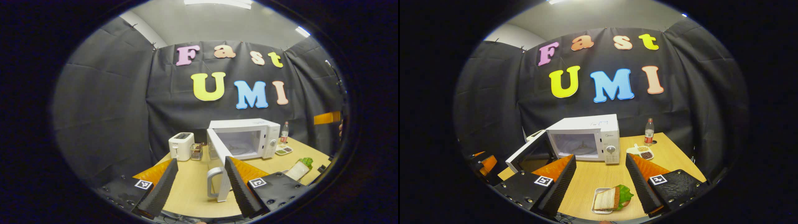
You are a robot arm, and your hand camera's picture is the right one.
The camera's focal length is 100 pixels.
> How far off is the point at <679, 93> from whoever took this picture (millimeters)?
705
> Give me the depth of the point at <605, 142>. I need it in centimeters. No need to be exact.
44
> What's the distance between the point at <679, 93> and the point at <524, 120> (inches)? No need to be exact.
65
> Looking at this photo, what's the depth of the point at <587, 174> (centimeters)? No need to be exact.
41
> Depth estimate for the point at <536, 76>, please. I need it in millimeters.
845
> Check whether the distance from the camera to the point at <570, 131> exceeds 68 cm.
Nope.
